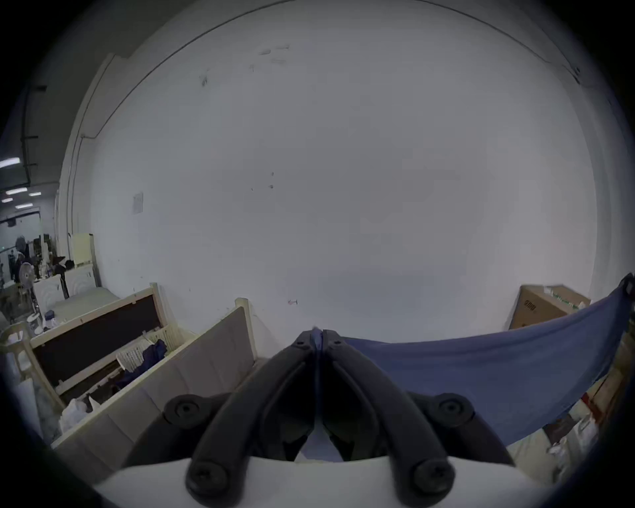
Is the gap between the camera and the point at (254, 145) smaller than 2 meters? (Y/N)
Y
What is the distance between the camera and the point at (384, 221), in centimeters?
Estimated at 72.3 centimeters.
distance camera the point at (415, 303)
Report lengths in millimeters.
Approximately 751 millimeters.
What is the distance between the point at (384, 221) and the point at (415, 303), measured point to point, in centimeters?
Just about 39.4 centimeters.
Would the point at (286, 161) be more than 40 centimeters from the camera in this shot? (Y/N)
Y
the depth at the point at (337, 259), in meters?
I'd estimate 0.792 meters.
